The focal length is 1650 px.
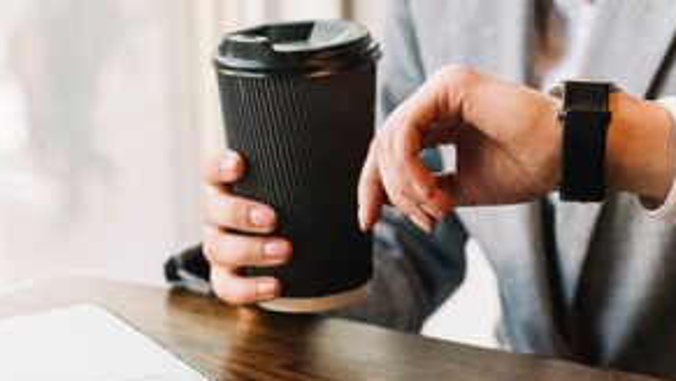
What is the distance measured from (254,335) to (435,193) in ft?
0.70

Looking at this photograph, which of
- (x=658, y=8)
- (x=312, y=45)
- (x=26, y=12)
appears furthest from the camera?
(x=26, y=12)

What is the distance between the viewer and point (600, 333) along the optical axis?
1451 mm

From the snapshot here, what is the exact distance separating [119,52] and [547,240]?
967 millimetres

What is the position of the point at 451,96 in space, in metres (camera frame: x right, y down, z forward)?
(0.07, -0.06, 1.09)

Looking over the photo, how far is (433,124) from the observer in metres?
1.09

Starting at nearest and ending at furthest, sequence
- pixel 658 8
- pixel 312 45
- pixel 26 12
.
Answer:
pixel 312 45 → pixel 658 8 → pixel 26 12

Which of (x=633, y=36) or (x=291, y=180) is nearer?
(x=291, y=180)

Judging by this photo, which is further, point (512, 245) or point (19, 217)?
point (19, 217)

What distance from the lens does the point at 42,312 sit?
126cm

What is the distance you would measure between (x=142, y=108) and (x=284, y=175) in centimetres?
118

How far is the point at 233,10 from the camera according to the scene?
2.36m

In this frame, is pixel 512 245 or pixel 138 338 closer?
pixel 138 338

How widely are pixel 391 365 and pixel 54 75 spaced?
1126 mm

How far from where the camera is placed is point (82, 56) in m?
2.21

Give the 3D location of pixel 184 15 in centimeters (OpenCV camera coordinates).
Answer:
(-22, -25, 232)

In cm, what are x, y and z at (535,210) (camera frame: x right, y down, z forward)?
(17, 2, 142)

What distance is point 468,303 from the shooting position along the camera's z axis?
7.88ft

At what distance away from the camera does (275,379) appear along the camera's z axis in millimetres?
1143

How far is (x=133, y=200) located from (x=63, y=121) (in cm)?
19

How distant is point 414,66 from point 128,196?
80 cm

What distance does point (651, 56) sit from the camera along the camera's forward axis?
1369 mm

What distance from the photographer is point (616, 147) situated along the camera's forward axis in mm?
1100
